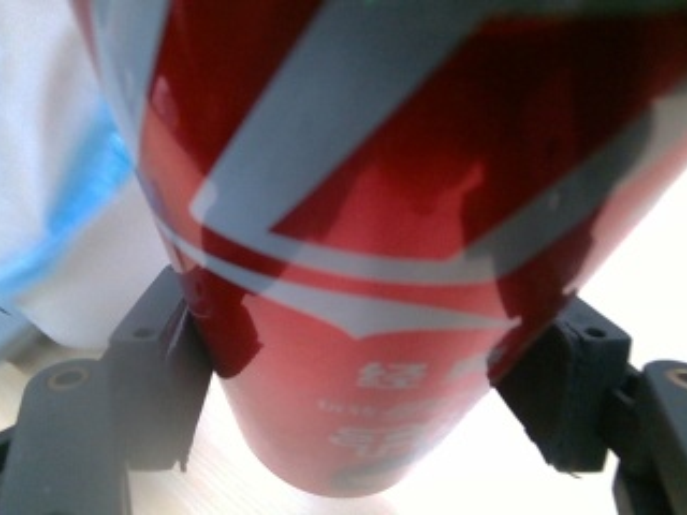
<question>What's the camera's distance to the spot at pixel (59, 322)? Give it in inches. Digits only.</question>
<answer>8.5</answer>
<question>Figure out whether the spot at pixel (232, 340) or the spot at pixel (608, 275) is nearer the camera.</question>
<answer>spot at pixel (232, 340)</answer>
<question>What's the distance from my viewpoint to the spot at pixel (3, 372)? Give it in inches. Digits only.</question>
<answer>9.5</answer>
